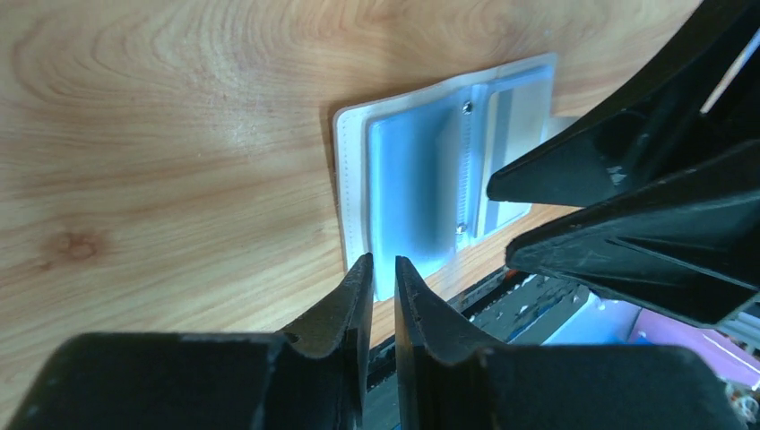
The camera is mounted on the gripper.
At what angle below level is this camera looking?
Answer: roughly 44°
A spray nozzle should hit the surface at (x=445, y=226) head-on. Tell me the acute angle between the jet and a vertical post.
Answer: roughly 2°
